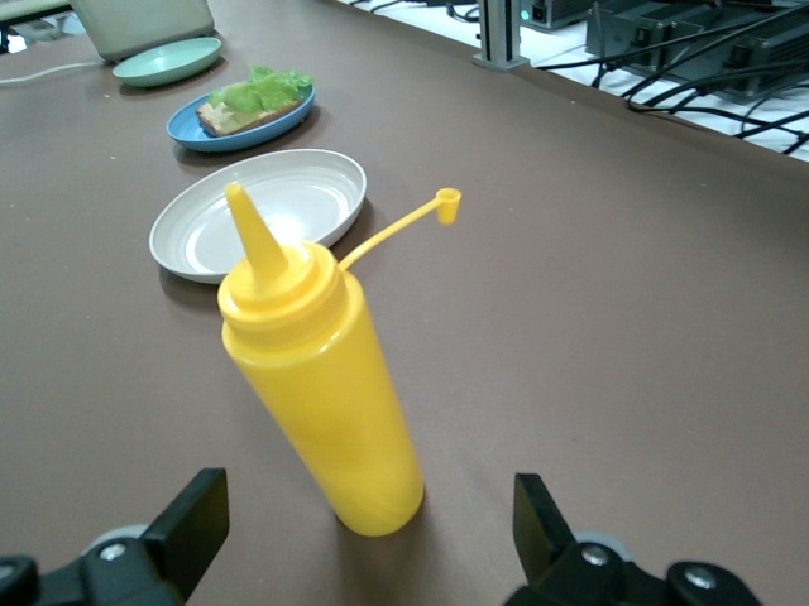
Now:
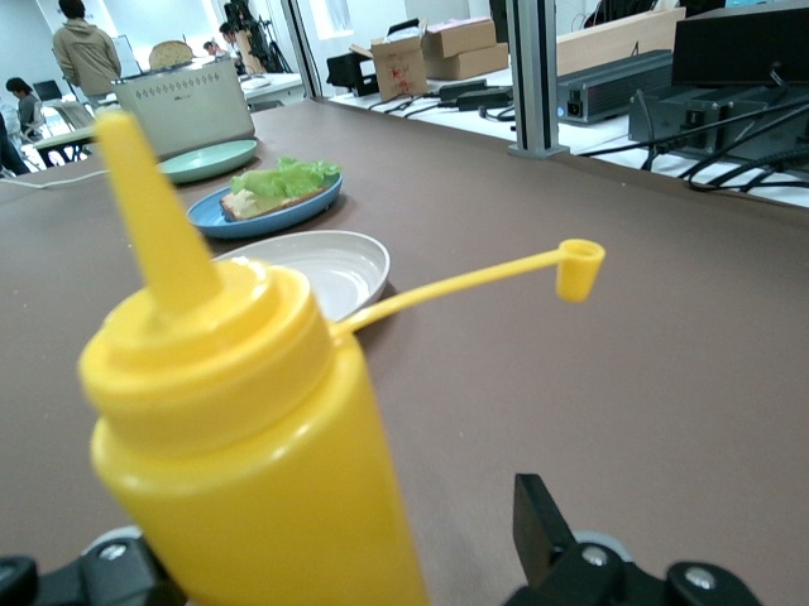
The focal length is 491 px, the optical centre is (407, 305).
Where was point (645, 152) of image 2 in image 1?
[596, 68]
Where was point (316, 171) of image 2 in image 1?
[290, 83]
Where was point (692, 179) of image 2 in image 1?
[631, 99]
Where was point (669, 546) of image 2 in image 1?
[560, 387]
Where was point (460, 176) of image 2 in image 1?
[427, 87]
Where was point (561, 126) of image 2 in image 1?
[525, 33]
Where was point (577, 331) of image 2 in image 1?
[518, 240]
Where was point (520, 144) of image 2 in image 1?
[484, 54]
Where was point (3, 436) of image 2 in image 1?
[57, 333]
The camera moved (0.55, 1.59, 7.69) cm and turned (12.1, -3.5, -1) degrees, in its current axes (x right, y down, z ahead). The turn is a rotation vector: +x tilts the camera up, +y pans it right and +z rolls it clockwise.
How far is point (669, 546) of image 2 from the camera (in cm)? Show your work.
In image 1: (560, 387)
Lens distortion: small
With the camera's turn undone = (560, 387) rotated by (-12.1, 3.5, 1) degrees = (602, 506)
Parallax in x = 602 - 669 = -67 px
Pixels from centre = 602 - 407 = 195 px
Depth = (focal length * move right - pixels from centre * move ahead) / parallax = (491 * 0.55 - 195 * 7.69) / (-67) = (270.05 - 1499.55) / (-67) = -1229.5 / (-67) = 18.4 cm
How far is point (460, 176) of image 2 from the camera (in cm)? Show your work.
In image 1: (427, 87)
Lens distortion: small
With the camera's turn undone = (427, 87) rotated by (-12.1, 3.5, 1) degrees = (458, 202)
Parallax in y = 202 - 176 = 26 px
Pixels from centre = 202 - 305 = -103 px
Depth = (focal length * move down - pixels from centre * move ahead) / parallax = (491 * 1.59 - (-103) * 7.69) / 26 = (780.69 - (-792.07)) / 26 = 1572.76 / 26 = 60.5 cm
